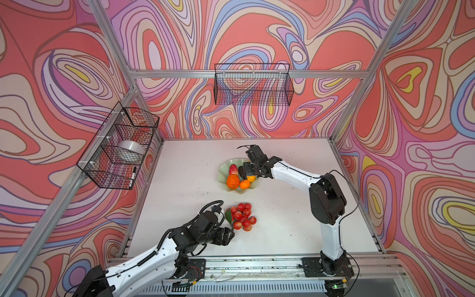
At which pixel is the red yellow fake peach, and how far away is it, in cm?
(233, 169), 101.9 cm
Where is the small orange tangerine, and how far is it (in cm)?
(244, 184), 95.7 cm
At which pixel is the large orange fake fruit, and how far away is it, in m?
(233, 180), 0.960 m
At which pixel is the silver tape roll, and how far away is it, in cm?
(128, 148), 75.8 cm
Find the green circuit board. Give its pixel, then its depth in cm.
(177, 286), 72.1 cm
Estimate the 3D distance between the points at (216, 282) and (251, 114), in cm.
89.3
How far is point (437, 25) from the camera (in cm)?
62.2
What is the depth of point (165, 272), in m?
0.590
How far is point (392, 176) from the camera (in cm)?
78.8
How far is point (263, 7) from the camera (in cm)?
75.1
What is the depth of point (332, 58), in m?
0.897
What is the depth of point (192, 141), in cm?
127.9
